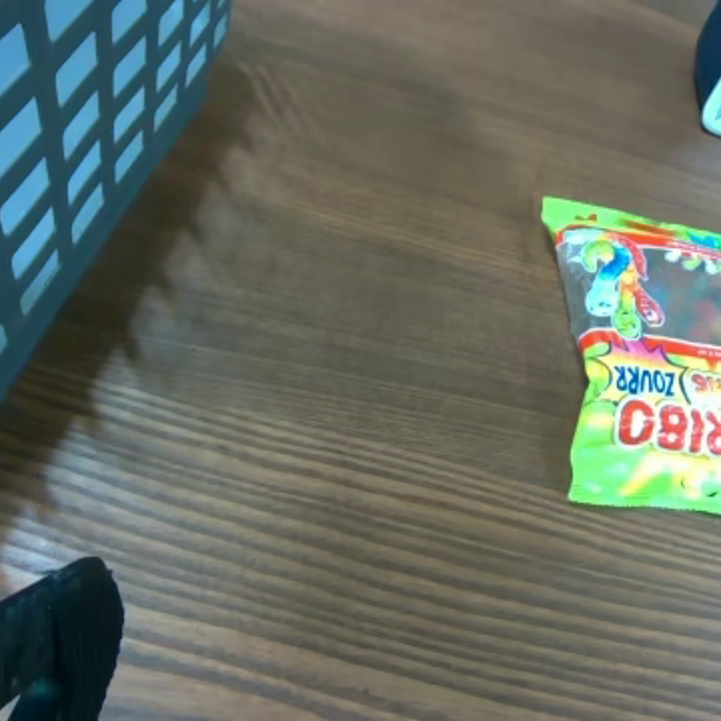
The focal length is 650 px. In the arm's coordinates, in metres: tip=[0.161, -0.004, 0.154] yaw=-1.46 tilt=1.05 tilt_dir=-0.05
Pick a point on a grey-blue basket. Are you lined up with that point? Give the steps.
Grey-blue basket: pixel (5, 109)
Spot straight below the gripper: (319, 700)
Gap right in the picture ≈ -0.113 m
Gap up in the picture ≈ 0.125 m
Picture right, in the arm's axes = (cos(yaw), sin(yaw)) = (cos(-1.46), sin(-1.46)) = (0.111, -0.994)
Picture up, in the arm's axes = (-sin(yaw), cos(yaw)) = (0.994, 0.111)
Move = gap right · picture right + gap up · picture up = -0.113 · (0.111, -0.994) + 0.125 · (0.994, 0.111) = (0.112, 0.126) m
Goal = tip + move = (0.161, -0.004) + (0.112, 0.126) = (0.273, 0.122) m
Distance to move = √(0.112² + 0.126²) = 0.169 m
Lined up (within 0.02 m)? 0.169 ≥ 0.02, so no
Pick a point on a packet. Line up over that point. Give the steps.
Packet: pixel (689, 437)
Spot straight below the gripper: (319, 700)
Gap right in the picture ≈ 0.163 m
Gap up in the picture ≈ 0.119 m
Picture right, in the arm's axes = (cos(yaw), sin(yaw)) = (cos(-1.46), sin(-1.46)) = (0.111, -0.994)
Picture up, in the arm's axes = (-sin(yaw), cos(yaw)) = (0.994, 0.111)
Move = gap right · picture right + gap up · picture up = 0.163 · (0.111, -0.994) + 0.119 · (0.994, 0.111) = (0.136, -0.149) m
Goal = tip + move = (0.161, -0.004) + (0.136, -0.149) = (0.297, -0.153) m
Distance to move = √(0.136² + (-0.149)²) = 0.202 m
Lined up already (within 0.02 m)? 0.202 ≥ 0.02, so no
